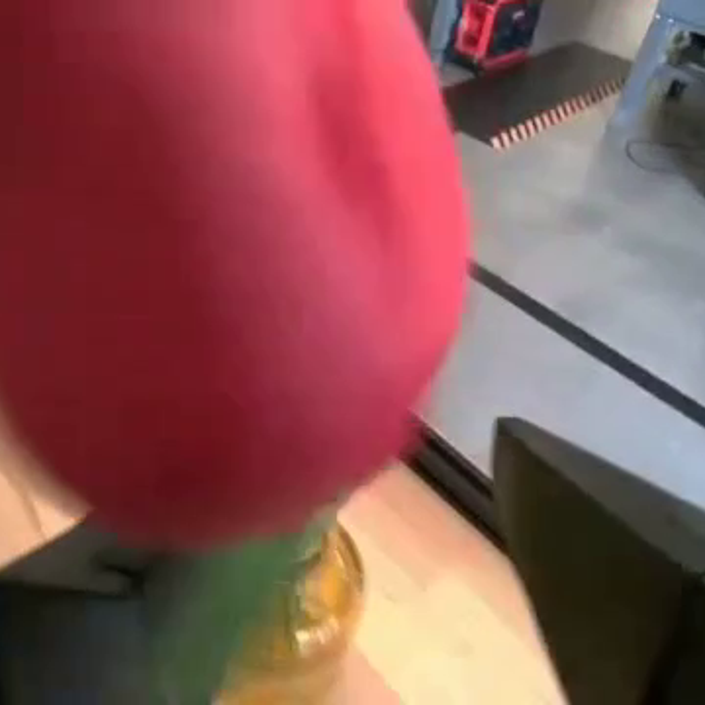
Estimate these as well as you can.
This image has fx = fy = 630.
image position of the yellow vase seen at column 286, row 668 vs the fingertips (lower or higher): Lower
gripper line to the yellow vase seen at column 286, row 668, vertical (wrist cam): Down: 14.1 centimeters
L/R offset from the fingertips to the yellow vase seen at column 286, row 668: Left: 1.7 centimeters
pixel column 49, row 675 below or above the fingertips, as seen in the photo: Below
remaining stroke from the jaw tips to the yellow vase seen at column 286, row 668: 8.4 centimeters
